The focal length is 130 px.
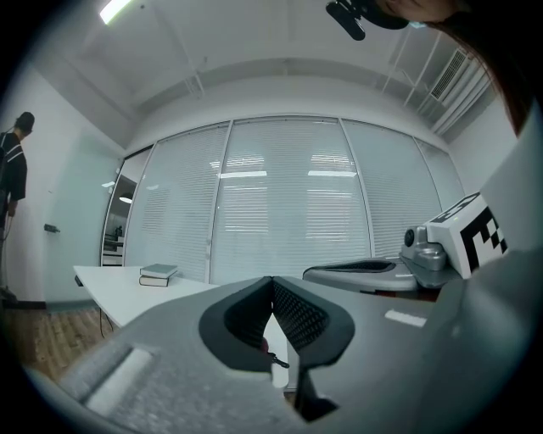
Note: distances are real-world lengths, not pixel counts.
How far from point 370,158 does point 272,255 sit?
119.0cm

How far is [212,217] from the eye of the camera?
880 millimetres

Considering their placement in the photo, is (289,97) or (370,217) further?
(289,97)

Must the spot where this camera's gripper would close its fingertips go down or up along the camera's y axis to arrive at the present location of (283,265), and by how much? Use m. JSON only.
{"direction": "down", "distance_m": 0.267}

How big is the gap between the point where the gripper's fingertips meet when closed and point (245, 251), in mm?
754

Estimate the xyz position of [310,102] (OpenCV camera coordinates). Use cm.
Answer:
(46.1, -133.8, 118.0)

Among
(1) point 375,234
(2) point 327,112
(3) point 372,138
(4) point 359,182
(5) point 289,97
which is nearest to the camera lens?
(1) point 375,234

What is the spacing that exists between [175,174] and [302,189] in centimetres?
120.6

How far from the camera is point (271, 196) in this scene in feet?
2.979

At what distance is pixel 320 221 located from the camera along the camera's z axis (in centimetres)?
83.5

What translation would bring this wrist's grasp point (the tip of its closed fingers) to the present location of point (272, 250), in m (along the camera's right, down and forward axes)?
(-0.002, 0.174, 0.698)

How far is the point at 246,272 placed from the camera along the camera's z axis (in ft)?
2.560

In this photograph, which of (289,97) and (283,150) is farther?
(289,97)

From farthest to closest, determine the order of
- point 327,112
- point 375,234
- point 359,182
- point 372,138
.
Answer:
1. point 327,112
2. point 372,138
3. point 359,182
4. point 375,234

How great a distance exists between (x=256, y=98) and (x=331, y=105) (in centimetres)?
90.9

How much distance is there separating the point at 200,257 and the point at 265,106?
164.7 cm

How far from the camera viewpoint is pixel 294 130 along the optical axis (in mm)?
1072

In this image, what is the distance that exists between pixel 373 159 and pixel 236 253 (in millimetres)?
1396

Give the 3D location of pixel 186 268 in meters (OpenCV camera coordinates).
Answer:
(-0.640, 0.398, 0.813)

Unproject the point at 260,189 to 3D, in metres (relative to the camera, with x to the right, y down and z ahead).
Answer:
(-0.080, -0.191, 0.929)

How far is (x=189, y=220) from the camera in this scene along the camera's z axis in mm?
909

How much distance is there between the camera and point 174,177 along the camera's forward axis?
3.431 feet

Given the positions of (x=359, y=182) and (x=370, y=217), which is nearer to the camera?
(x=370, y=217)

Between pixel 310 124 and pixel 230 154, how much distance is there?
83.8 cm

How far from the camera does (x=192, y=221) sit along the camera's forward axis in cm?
90.6

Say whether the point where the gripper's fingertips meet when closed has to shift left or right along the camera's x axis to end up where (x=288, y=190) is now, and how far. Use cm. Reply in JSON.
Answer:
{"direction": "right", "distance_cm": 11.0}

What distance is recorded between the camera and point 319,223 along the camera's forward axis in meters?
0.832
